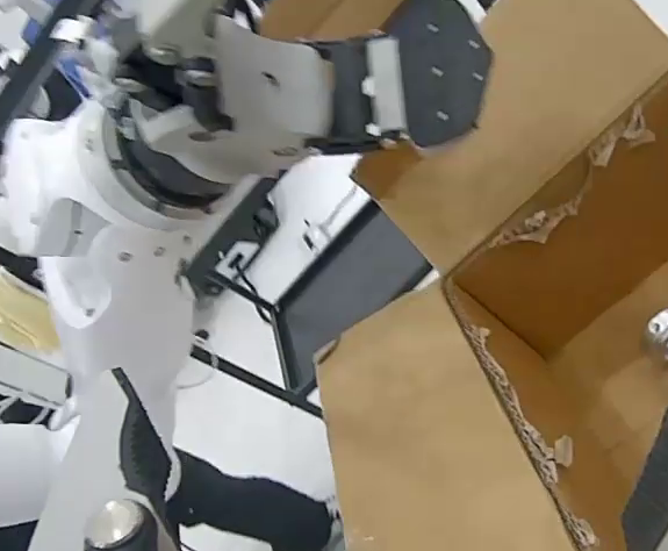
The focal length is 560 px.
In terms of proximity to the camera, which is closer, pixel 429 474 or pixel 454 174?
pixel 429 474

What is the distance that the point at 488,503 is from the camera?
29.7cm

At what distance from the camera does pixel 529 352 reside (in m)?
0.48

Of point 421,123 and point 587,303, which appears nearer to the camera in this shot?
point 421,123

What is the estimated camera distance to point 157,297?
36.4 cm

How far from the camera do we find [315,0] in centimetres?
77.5

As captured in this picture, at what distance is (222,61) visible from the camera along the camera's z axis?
9.09 inches

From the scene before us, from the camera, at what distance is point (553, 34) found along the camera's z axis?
0.39 m

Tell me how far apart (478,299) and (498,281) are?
0.074ft

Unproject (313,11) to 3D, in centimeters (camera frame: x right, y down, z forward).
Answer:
(-3.0, -34.5, 77.9)

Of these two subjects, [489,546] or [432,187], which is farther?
[432,187]

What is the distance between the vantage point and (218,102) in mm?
231

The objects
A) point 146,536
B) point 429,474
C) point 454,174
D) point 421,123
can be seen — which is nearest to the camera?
point 146,536

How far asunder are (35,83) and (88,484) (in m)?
0.79

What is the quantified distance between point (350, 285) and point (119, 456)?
1.09 meters

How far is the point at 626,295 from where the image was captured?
468mm

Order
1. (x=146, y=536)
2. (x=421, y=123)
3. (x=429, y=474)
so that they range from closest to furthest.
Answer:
1. (x=146, y=536)
2. (x=421, y=123)
3. (x=429, y=474)

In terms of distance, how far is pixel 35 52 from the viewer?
2.410 feet

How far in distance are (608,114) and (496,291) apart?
0.527ft

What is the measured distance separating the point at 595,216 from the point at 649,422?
166 mm

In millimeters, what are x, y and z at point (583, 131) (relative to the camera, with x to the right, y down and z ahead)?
(178, -101, 390)

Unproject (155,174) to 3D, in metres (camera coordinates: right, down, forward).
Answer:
(-0.083, -0.044, 0.281)

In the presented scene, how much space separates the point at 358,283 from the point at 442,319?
766 mm
